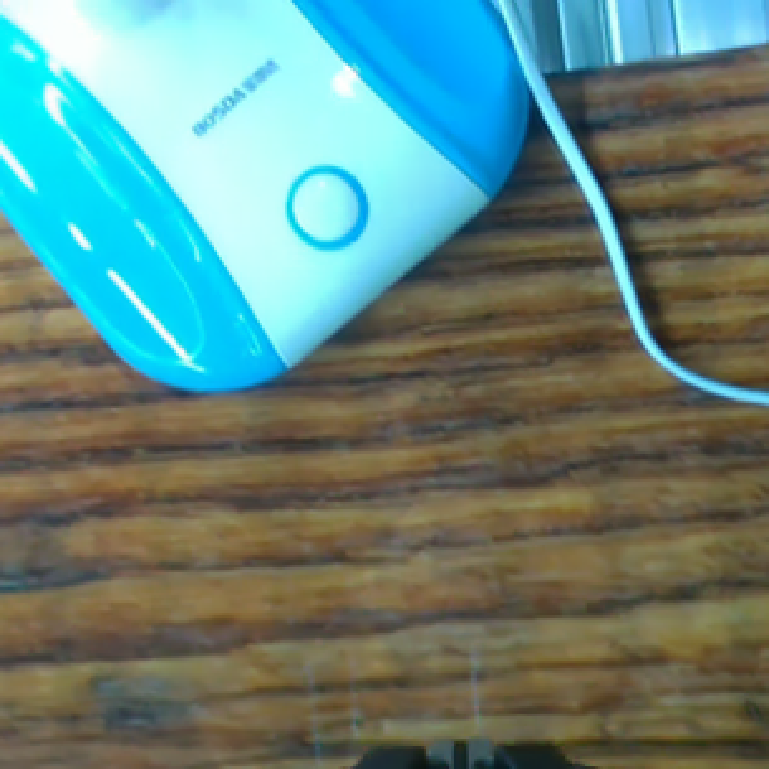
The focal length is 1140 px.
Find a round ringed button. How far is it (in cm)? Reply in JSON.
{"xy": [326, 205], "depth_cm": 36.8}
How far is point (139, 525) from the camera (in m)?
0.40
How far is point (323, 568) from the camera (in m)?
0.40
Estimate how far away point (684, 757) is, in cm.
39.0
